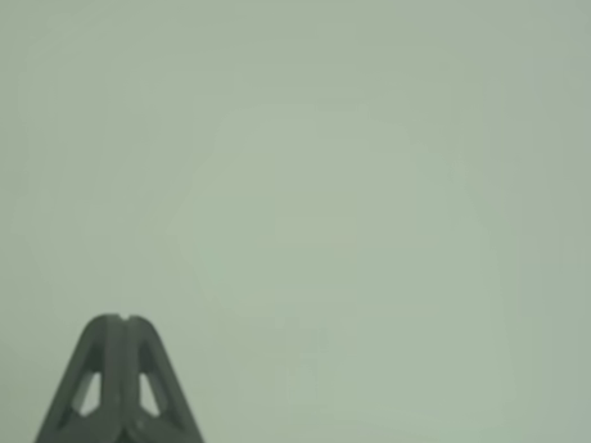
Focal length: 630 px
**Question:** How far is the surface at x=44, y=285 from the surface at x=407, y=153?
**Answer:** Straight line: 14.9 in.

**Question:** I'd like the distance from the camera to the surface at x=514, y=191.
**Answer:** Looks like 25.7 in.

**Question:** Distance of the surface at x=320, y=292 from camera < 10 in? (yes/no)
**Answer:** No.

**Question:** What is the depth value of the surface at x=407, y=153?
**Answer:** Looks like 24.9 in.

